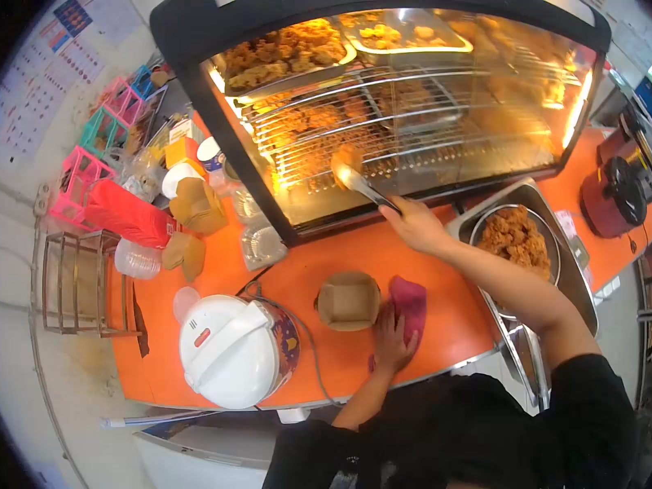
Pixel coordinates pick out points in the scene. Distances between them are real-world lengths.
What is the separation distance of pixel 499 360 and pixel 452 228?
0.417 metres

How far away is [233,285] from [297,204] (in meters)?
0.354

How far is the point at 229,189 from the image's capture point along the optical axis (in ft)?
2.539

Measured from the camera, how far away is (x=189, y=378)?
41.5cm

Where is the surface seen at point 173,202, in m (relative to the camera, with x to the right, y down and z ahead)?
(-0.440, -0.123, 0.618)

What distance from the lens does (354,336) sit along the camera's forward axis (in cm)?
62.6

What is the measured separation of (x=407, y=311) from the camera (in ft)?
1.935

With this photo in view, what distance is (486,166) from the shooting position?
52.9cm

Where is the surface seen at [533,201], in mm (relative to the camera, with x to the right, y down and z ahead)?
(564, -126, 506)

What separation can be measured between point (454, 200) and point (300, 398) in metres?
0.893

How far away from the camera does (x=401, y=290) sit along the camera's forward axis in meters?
0.614

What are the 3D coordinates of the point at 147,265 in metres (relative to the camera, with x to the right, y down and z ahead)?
(-0.651, 0.068, 0.737)

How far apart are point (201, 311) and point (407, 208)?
454 mm

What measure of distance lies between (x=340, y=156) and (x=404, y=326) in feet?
1.400

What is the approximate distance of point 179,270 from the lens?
0.776m

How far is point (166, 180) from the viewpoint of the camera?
2.334 ft

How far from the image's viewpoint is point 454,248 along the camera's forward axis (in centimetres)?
32.5
